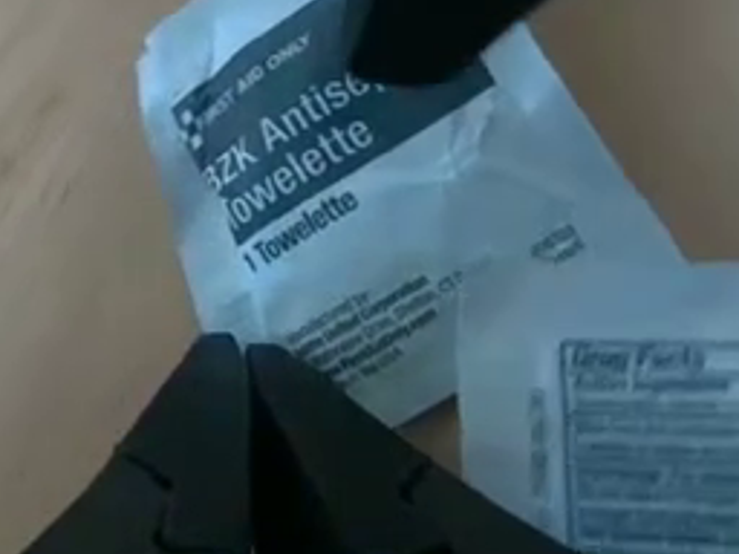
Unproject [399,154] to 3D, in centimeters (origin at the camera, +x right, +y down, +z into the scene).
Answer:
(0.3, -1.3, 10.3)

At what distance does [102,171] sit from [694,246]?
2.81 inches

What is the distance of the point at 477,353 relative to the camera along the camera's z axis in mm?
106

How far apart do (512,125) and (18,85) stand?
0.07 meters

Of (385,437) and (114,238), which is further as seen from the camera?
(114,238)

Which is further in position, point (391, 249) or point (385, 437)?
point (391, 249)

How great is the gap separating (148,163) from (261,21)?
2.5cm

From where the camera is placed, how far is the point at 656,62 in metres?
0.12

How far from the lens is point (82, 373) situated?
0.370 feet

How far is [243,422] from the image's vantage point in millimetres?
84

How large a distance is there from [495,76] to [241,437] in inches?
1.91

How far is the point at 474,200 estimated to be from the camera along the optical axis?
104 millimetres

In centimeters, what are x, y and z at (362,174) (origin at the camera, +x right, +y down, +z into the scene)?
(-0.1, -1.1, 10.4)

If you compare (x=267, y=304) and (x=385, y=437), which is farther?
(x=267, y=304)

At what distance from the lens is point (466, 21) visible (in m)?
0.09

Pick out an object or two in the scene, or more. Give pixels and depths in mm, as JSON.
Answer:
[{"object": "white towelette packet", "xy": [376, 226], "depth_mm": 104}]

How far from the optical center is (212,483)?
0.234 feet

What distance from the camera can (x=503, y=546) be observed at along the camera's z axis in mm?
66
